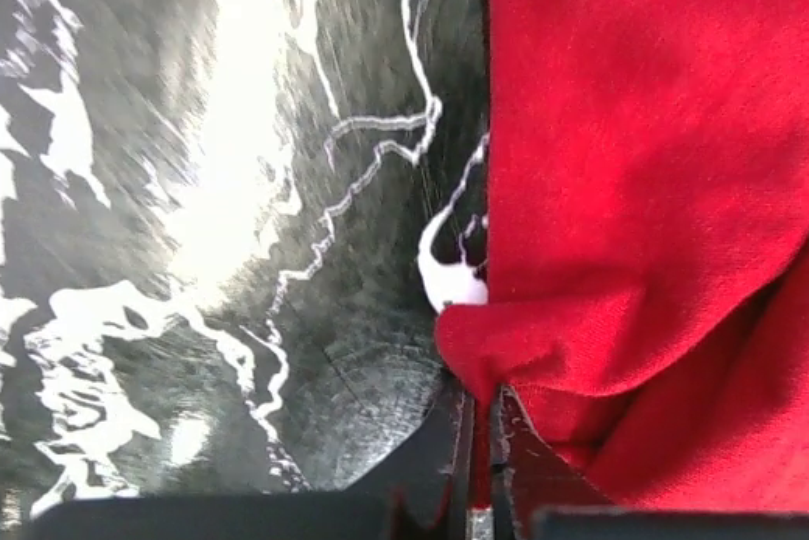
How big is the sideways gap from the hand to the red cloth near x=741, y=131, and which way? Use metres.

right by 0.051 m

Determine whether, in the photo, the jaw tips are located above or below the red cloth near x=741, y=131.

below

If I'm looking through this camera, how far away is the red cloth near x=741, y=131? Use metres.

~0.119 m

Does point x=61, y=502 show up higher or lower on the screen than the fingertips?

lower

